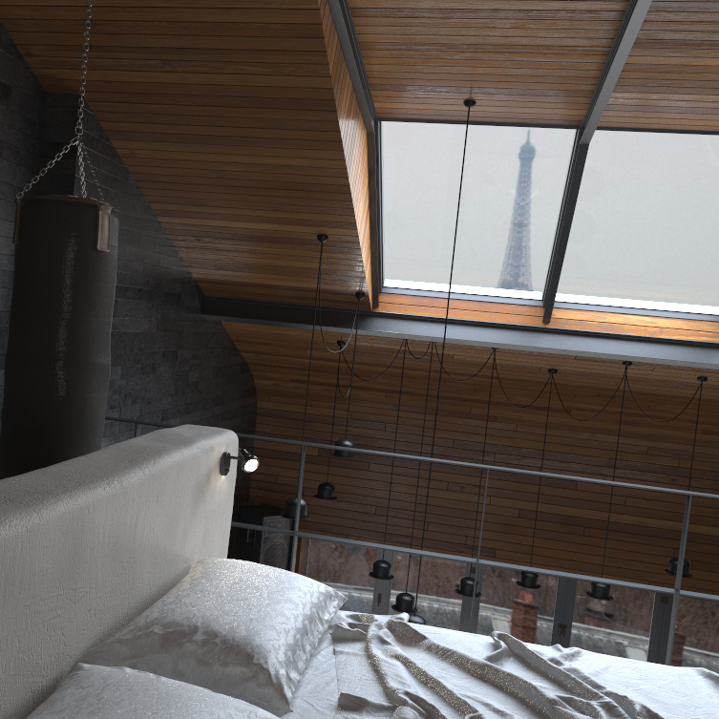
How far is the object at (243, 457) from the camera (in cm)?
298.1
